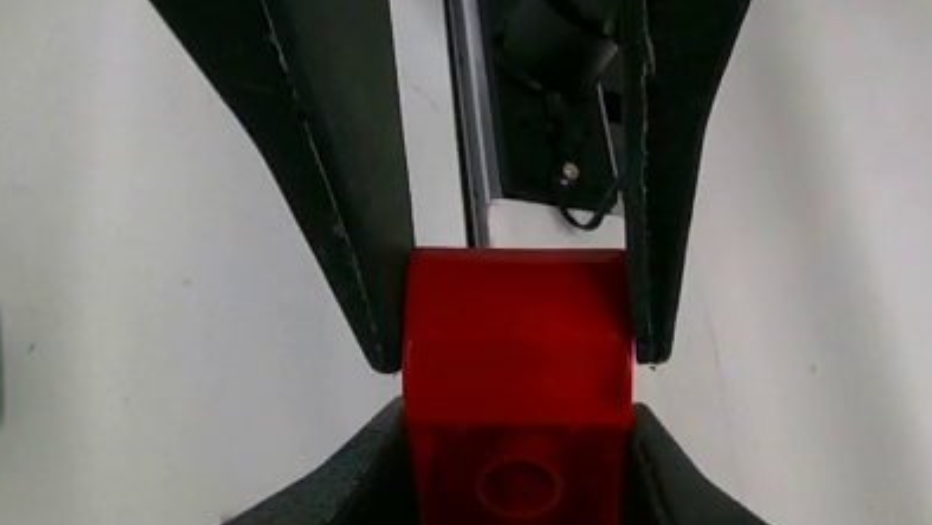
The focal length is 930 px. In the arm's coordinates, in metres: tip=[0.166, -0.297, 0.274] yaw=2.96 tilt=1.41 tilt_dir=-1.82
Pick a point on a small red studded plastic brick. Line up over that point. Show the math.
Small red studded plastic brick: at (521, 344)
Where the gripper would land: (520, 418)
Offset right in the picture ≈ -0.011 m
Offset up in the picture ≈ -0.002 m
Picture right, in the arm's axes = (cos(yaw), sin(yaw)) = (cos(2.96), sin(2.96)) = (-0.984, 0.181)
Picture up, in the arm's axes = (-sin(yaw), cos(yaw)) = (-0.181, -0.984)
Move = offset right · picture right + offset up · picture up = -0.011 · (-0.984, 0.181) + (-0.002) · (-0.181, -0.984) = (0.011, 0.000) m
New position = tip + move = (0.166, -0.297) + (0.011, 0.000) = (0.177, -0.297) m
Distance to move = √(0.011² + 0.000²) = 0.011 m
Lined up to begin with (within 0.02 m)? 0.011 < 0.02, so yes
